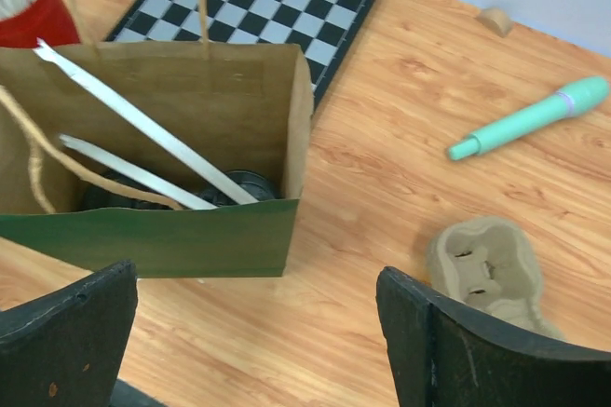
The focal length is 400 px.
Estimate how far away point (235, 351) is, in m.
0.458
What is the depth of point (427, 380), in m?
0.097
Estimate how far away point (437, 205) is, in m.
0.518
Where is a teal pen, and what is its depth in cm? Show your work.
Pixel: (576, 99)
Edges: (453, 159), (607, 83)
Apparent size = sqrt((607 - 453)^2 + (159 - 83)^2) = 172 px
Physical size: about 23.5 cm
Depth = focal length * physical size / apparent size = 400 * 23.5 / 172 = 54.7 cm
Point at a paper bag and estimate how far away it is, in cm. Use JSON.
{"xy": [230, 101], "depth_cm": 31.7}
